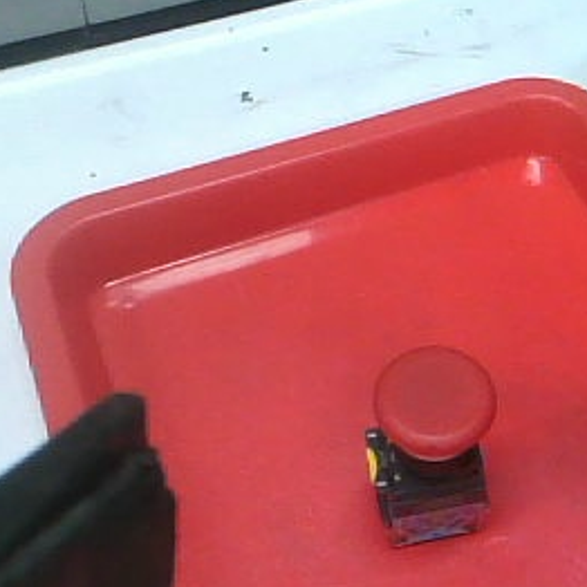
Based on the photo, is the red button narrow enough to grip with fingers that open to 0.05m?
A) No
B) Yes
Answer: B
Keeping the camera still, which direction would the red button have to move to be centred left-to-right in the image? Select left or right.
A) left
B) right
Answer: A
